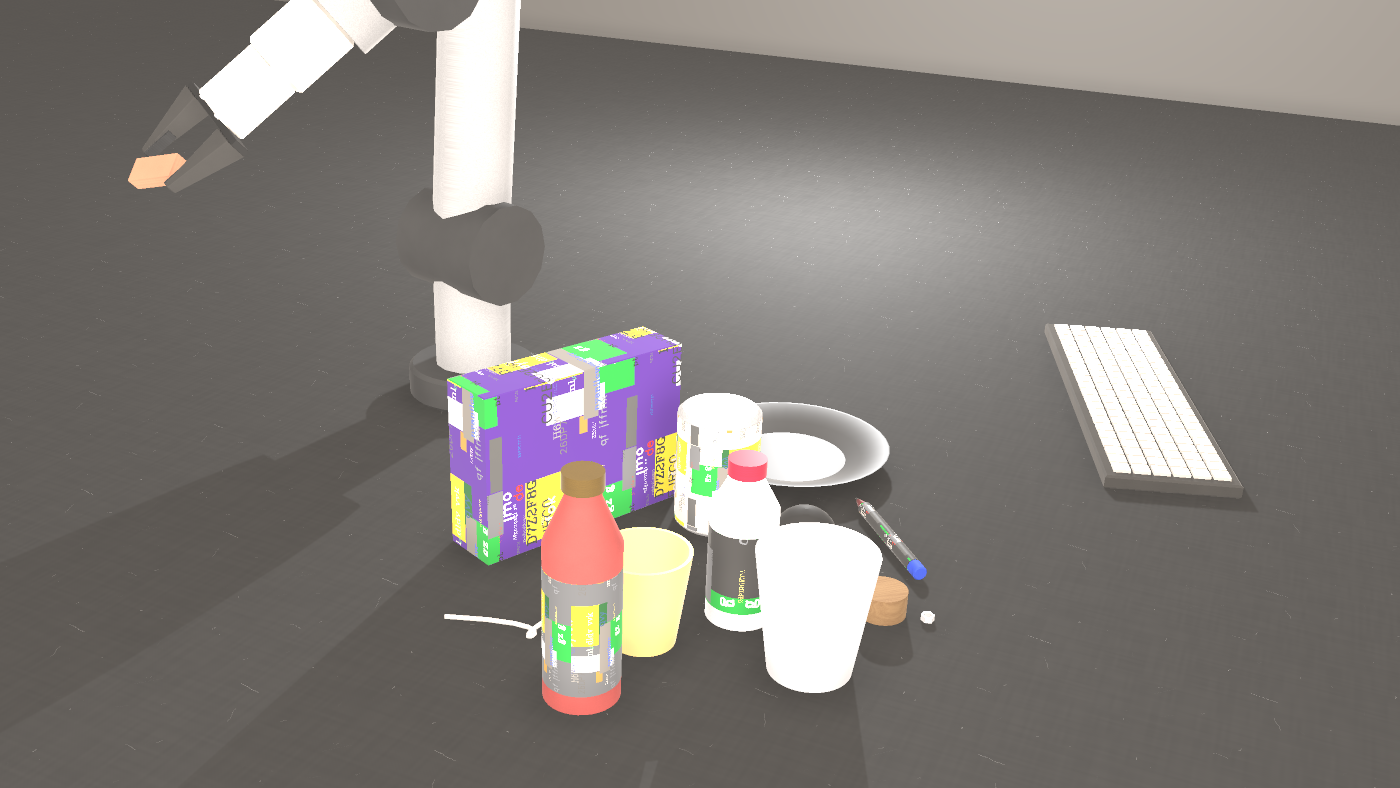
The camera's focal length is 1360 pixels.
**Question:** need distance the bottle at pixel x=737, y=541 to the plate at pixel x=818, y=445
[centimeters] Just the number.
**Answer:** 35.8

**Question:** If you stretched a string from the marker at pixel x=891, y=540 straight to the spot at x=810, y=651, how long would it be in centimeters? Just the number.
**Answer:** 23.6

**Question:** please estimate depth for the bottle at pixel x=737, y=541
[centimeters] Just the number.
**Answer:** 102.7

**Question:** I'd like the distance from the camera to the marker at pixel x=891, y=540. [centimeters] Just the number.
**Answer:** 117.9

